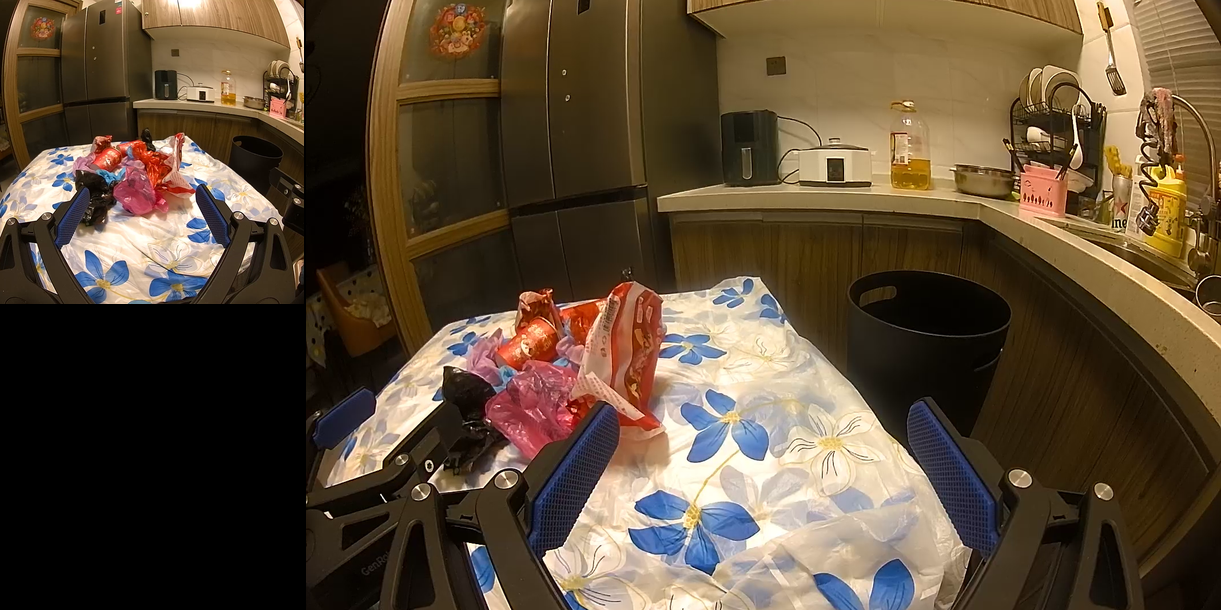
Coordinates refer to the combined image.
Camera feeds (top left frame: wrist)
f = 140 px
the black bag at (95, 194) z-depth (cm): 26.1
the blue-flowered cloth at (121, 236) or the spot at pixel (80, 97) nearer camera: blue-flowered cloth at (121, 236)
the dark fridge at (102, 70) depth value (cm): 89.7
the red-and-white snack wrapper at (174, 173) distance from lens (cm): 25.1
range to the spot at pixel (218, 53) (cm): 114.1
range to the pink plastic bag at (139, 194) (cm): 25.3
farthest of the spot at pixel (140, 28) and the red paper cup at (107, 159): spot at pixel (140, 28)
